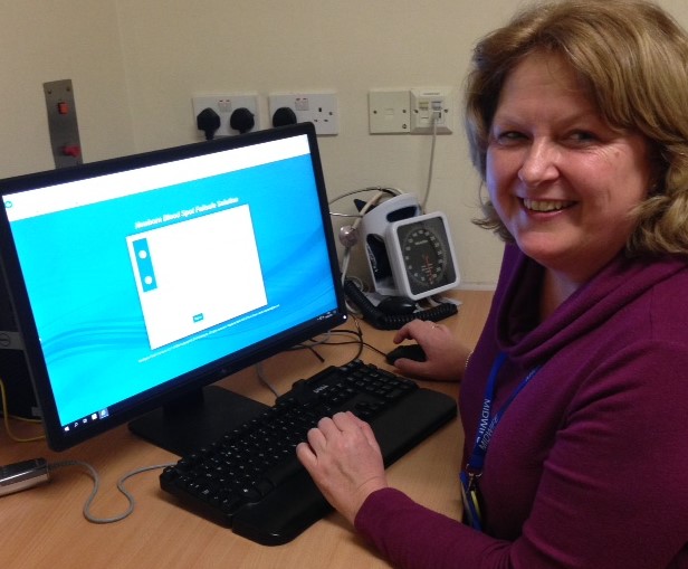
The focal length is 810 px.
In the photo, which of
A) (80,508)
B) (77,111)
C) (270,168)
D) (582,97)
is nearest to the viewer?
(582,97)

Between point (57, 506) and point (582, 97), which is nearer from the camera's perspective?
point (582, 97)

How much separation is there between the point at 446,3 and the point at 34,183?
1.02 metres

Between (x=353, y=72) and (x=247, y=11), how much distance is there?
10.5 inches

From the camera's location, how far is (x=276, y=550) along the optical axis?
990mm

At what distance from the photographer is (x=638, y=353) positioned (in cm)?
83

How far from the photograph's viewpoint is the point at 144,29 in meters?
1.83

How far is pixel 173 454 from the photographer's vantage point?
1210 millimetres

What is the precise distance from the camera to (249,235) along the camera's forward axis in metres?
1.28

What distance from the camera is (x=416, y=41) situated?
172cm

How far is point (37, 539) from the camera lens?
103 cm

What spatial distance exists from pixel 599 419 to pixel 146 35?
141 centimetres

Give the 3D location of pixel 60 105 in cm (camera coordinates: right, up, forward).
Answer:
(-57, 36, 163)

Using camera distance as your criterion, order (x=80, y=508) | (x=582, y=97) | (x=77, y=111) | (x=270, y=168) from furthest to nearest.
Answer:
(x=77, y=111) > (x=270, y=168) > (x=80, y=508) > (x=582, y=97)

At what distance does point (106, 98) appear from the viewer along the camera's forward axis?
1.80 metres

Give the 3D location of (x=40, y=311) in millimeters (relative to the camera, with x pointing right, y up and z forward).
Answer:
(-384, -34, 1024)

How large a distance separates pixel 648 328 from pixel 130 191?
2.26 feet

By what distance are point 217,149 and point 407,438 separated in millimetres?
517

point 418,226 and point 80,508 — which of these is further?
point 418,226

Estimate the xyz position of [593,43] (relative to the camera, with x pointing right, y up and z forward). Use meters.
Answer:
(0.28, 0.27, 0.90)

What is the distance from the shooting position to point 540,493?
89 centimetres

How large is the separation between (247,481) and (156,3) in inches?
46.4

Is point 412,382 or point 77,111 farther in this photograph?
point 77,111
